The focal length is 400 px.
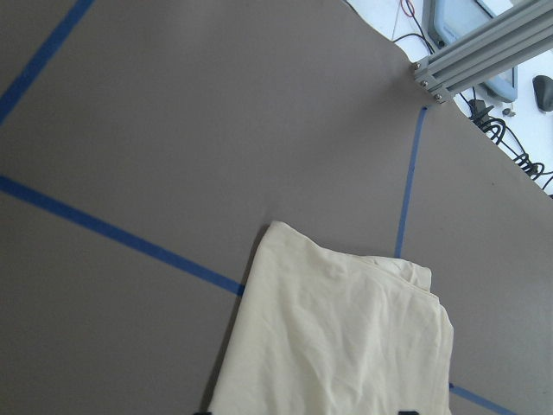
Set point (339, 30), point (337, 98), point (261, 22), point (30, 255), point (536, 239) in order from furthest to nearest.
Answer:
point (536, 239)
point (339, 30)
point (337, 98)
point (261, 22)
point (30, 255)

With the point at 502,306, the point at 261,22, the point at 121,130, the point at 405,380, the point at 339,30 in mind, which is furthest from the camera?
the point at 502,306

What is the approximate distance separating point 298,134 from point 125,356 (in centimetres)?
27.1

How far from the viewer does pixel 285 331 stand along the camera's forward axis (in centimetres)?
34.8

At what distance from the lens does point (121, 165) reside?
32.0cm

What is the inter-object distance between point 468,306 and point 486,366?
0.253 feet

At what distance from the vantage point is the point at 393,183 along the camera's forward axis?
499 mm

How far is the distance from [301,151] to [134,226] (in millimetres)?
194

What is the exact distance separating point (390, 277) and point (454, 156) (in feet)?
0.83

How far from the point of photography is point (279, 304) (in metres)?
0.35

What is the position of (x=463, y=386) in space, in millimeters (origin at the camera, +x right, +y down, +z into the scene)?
(222, 209, 476)

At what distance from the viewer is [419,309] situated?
454mm

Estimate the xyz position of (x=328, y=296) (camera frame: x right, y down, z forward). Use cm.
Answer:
(5.0, 8.3, 38.8)

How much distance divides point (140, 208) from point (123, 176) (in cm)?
2.9

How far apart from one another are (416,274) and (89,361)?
1.166 feet

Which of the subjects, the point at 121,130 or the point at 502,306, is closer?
the point at 121,130

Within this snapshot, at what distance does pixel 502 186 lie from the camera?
648 mm

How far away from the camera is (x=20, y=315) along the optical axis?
259 mm

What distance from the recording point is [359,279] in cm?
41.7

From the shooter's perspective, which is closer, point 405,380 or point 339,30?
point 405,380

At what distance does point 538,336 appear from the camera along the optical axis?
598mm

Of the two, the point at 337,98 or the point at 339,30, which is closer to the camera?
the point at 337,98

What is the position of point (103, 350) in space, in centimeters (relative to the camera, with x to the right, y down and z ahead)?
(-12.1, 9.8, 27.9)
